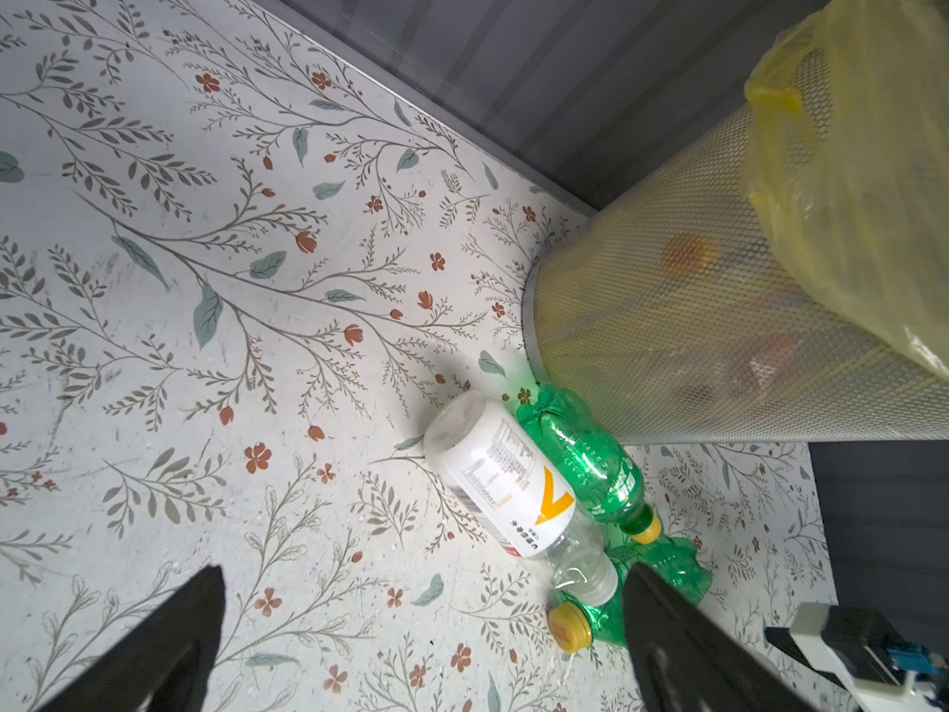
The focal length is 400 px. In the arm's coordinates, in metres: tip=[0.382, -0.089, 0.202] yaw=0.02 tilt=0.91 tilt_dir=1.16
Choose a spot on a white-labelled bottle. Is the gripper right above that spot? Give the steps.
White-labelled bottle: at (505, 478)
Spot straight below the gripper: (275, 539)
Error right in the image: about 0.130 m
Error up in the image: about 0.033 m
Image right, in the arm's axes = (cos(yaw), sin(yaw)) = (cos(0.02), sin(0.02)) = (1.000, 0.020)
Image up, in the arm's axes = (-sin(yaw), cos(yaw)) = (-0.020, 1.000)
Move = error right * image right + error up * image up = 0.130 * (1.000, 0.020) + 0.033 * (-0.020, 1.000) = (0.129, 0.036) m
Goal = tip + move = (0.382, -0.089) + (0.129, 0.036) = (0.511, -0.053) m
Length of the move = sqrt(0.129^2 + 0.036^2) = 0.134 m
Lined up (within 0.02 m)? 0.134 >= 0.02, so no
